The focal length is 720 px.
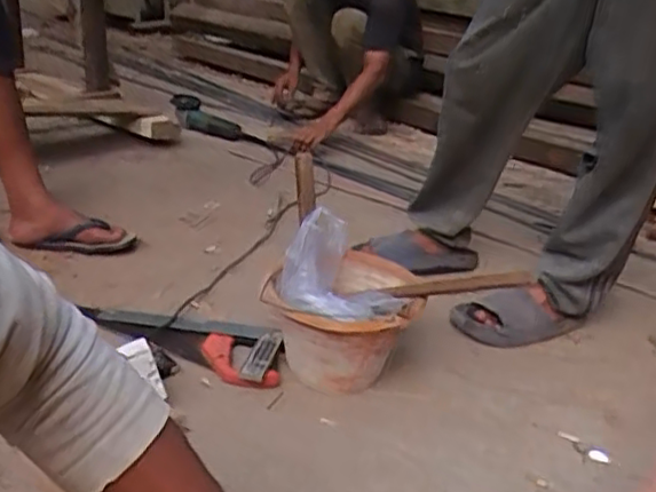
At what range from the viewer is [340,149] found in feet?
7.50

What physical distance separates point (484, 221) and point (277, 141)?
732 millimetres

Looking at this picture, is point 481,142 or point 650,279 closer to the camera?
point 481,142

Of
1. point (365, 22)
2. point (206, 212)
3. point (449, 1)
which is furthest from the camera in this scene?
point (449, 1)

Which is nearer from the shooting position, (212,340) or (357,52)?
(212,340)

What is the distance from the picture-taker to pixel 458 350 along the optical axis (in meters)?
1.29

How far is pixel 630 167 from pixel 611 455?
49.5cm

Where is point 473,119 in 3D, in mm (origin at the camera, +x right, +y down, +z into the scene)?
(258, -225, 1301)

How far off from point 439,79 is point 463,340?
1.42 m

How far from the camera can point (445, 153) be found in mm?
1449

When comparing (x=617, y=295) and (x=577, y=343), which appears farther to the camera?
(x=617, y=295)

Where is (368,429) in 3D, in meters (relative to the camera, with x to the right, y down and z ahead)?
(0.059, 0.271, 1.072)

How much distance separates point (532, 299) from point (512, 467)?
413 mm

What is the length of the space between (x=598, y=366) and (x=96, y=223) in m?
1.02

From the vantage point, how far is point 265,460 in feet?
3.34

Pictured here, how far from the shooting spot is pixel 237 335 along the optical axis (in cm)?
123.8

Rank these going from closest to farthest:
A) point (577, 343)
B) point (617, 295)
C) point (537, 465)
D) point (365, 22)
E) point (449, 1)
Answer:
point (537, 465) < point (577, 343) < point (617, 295) < point (365, 22) < point (449, 1)

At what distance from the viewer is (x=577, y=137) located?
2421mm

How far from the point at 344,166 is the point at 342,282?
93.8 centimetres

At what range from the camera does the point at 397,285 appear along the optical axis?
119.6 centimetres

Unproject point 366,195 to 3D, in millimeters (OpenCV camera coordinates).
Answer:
(108, -142, 2028)

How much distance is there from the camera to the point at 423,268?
1529 mm

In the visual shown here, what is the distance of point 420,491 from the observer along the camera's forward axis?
3.224 ft
